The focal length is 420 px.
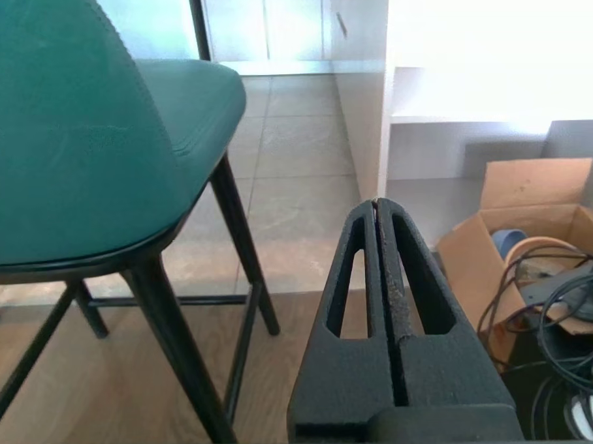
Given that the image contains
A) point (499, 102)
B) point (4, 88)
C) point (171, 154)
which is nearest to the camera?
point (4, 88)

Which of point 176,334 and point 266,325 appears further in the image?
point 266,325

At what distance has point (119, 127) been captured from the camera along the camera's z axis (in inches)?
11.91

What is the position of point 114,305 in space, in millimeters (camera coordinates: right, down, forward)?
(-408, 190, 998)

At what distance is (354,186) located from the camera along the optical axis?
4.635 ft

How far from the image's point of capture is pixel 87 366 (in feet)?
3.031

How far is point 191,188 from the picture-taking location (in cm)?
39.6

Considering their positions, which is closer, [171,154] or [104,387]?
[171,154]

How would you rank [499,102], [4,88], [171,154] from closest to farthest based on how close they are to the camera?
[4,88], [171,154], [499,102]

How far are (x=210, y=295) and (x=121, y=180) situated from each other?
69.0cm

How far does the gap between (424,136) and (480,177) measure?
0.700 ft

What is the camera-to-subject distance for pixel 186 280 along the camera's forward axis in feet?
3.658

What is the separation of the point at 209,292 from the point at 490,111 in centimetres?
76.3

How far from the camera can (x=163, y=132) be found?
33.9 cm

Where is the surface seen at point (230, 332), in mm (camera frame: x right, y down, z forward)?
(-143, 247, 953)

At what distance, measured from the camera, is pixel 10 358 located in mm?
958

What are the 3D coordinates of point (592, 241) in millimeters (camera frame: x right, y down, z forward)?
(622, 41, 813)

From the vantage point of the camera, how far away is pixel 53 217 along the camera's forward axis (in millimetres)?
323

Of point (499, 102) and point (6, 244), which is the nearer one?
point (6, 244)

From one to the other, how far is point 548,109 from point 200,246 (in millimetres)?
928

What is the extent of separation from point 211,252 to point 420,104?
69.3cm

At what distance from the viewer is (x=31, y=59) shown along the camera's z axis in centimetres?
25.2

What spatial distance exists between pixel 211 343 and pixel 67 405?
0.286 m
